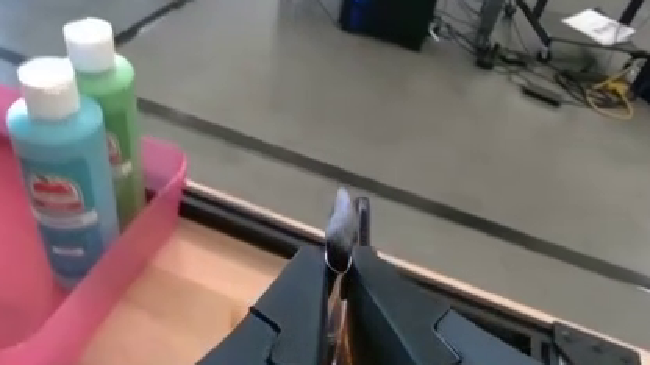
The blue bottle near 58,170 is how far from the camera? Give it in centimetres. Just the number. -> 27.1
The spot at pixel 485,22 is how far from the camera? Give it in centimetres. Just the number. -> 272.9
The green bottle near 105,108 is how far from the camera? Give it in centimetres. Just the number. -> 30.4
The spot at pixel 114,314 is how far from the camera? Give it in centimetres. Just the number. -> 34.0
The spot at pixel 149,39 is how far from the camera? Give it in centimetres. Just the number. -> 231.5
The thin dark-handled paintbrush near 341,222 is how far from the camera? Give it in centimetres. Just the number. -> 10.2
